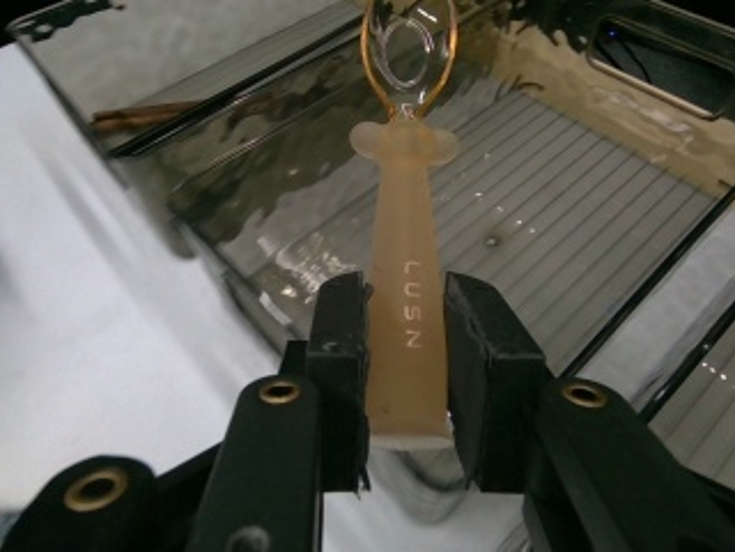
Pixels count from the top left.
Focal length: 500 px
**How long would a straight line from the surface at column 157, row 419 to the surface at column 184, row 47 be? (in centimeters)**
26.3 centimeters.

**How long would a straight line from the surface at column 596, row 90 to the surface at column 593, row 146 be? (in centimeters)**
3.6 centimeters.

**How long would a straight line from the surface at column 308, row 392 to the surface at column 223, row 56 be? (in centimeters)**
36.7 centimeters.

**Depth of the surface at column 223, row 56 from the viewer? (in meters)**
0.373 meters.

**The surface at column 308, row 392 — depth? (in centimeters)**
7.0 centimeters.

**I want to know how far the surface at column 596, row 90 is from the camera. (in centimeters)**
31.3 centimeters.

